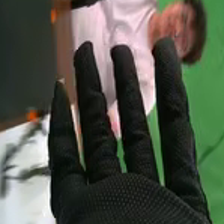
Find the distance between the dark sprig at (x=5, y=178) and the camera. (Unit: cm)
23.0 centimetres
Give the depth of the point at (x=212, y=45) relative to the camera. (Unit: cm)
155.2 centimetres
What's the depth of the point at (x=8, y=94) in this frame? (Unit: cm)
24.6 centimetres
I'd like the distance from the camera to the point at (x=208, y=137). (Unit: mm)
1546 millimetres
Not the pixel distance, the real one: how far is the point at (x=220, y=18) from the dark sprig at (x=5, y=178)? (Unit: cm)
187.5 centimetres
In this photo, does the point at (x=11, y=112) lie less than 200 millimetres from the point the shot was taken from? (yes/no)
no
